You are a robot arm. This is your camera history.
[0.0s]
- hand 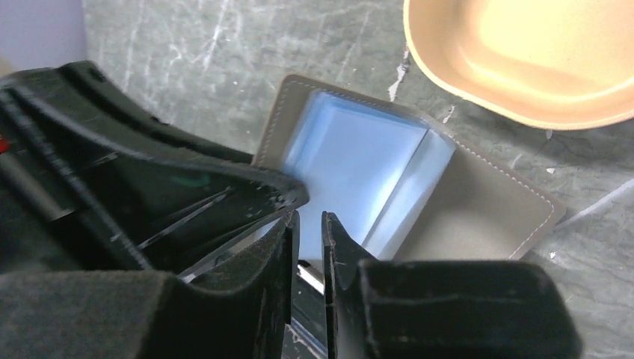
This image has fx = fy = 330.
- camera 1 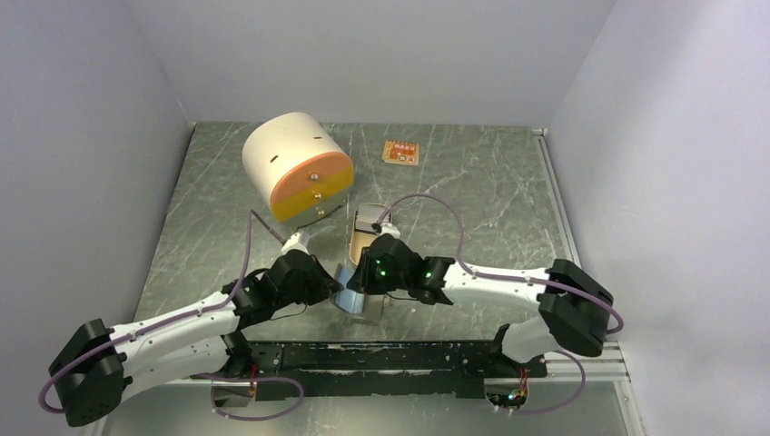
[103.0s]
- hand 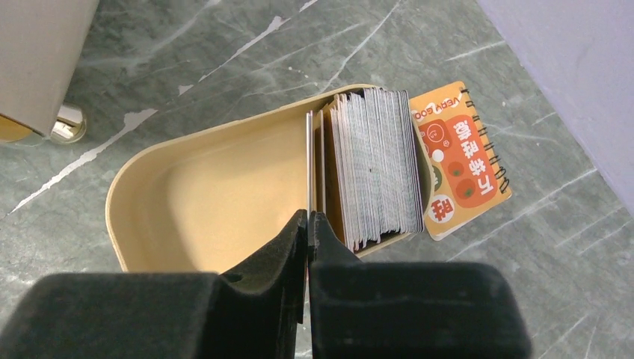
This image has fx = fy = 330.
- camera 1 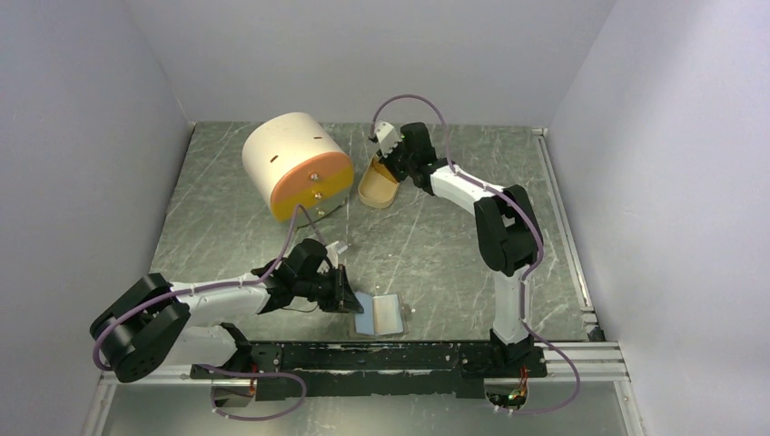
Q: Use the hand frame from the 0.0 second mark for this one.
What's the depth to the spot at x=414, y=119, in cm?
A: 17.1
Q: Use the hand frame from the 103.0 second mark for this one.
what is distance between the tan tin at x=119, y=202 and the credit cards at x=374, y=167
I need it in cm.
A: 15.0
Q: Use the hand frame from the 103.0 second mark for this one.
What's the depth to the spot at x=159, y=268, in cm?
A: 20.4
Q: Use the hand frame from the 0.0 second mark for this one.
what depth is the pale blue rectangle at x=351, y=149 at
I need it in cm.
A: 16.3
